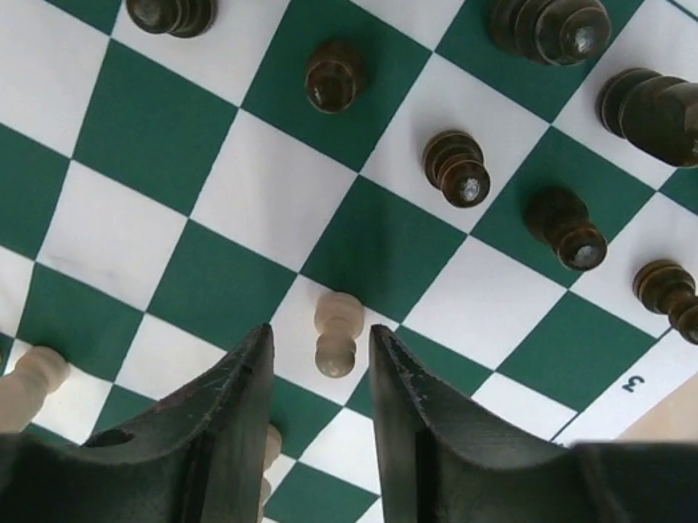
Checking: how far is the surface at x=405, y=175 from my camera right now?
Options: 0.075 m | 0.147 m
0.147 m
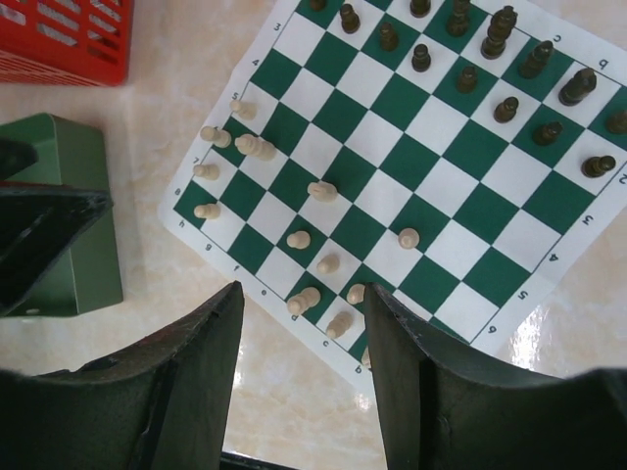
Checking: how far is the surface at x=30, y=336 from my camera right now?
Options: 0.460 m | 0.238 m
0.460 m
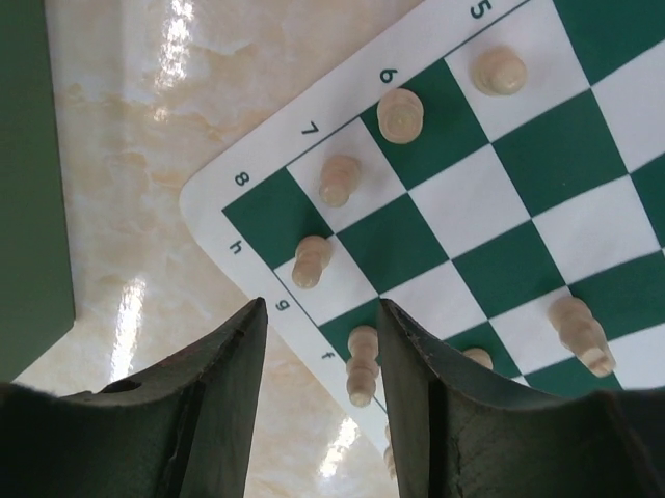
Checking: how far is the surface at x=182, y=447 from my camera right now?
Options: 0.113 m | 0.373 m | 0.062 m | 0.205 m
0.062 m
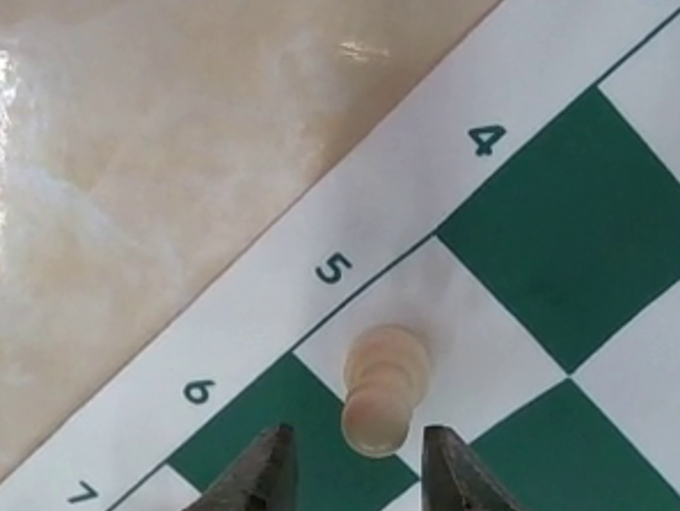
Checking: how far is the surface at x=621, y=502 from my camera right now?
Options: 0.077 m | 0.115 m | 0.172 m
0.172 m
